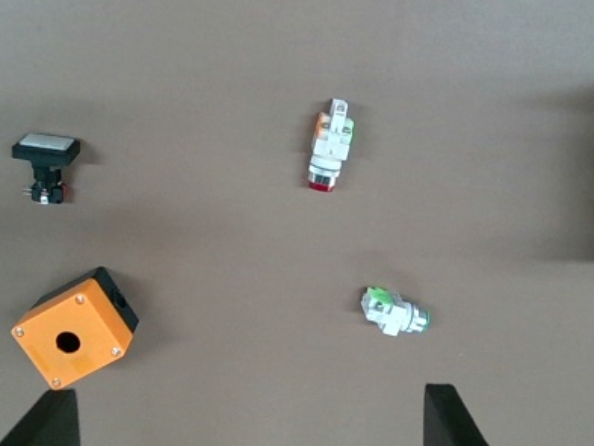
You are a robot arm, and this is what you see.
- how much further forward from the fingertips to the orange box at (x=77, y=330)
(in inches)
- ~13.5 inches
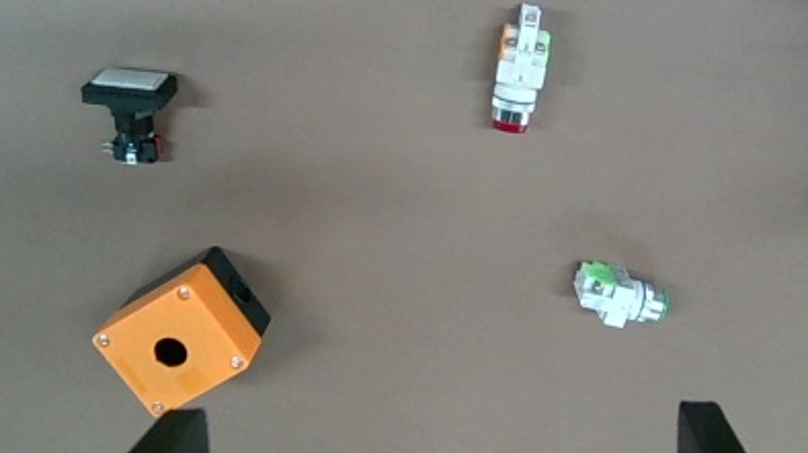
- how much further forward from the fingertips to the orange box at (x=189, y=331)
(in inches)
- ~13.3 inches
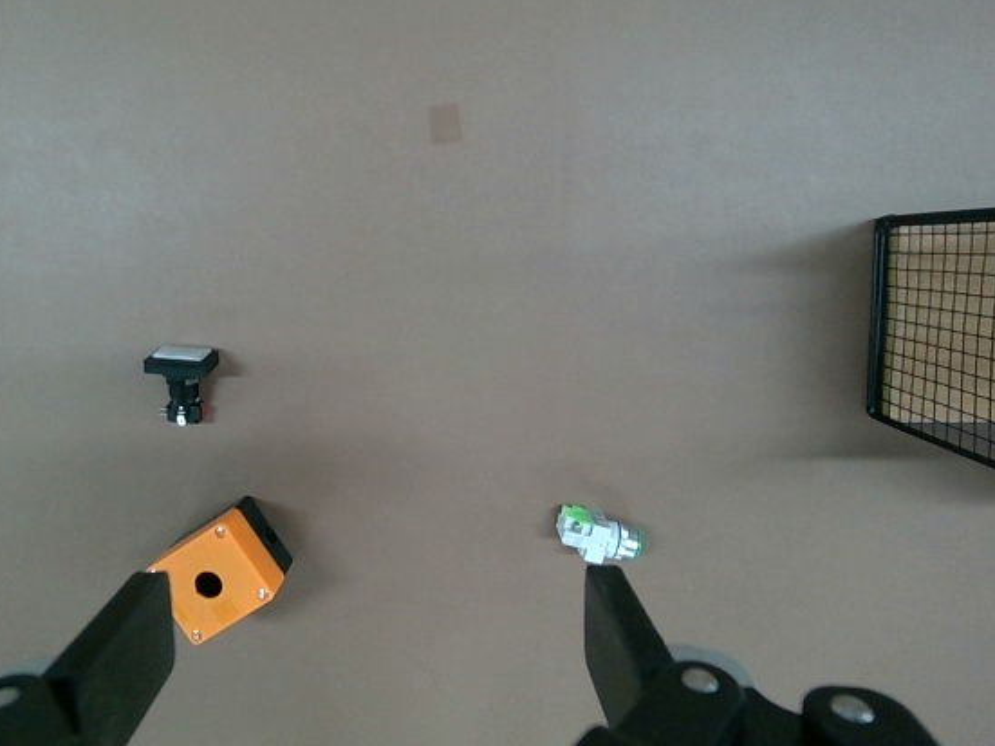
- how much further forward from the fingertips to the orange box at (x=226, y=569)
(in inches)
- ~13.7 inches
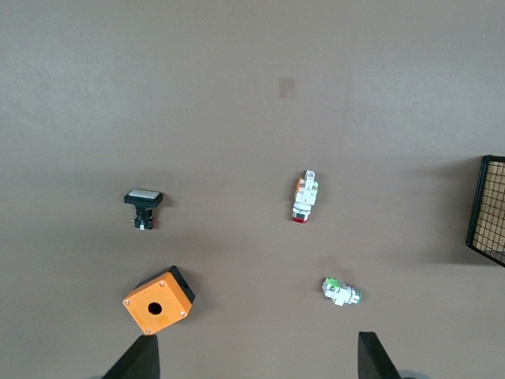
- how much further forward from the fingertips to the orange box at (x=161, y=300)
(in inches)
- ~13.7 inches
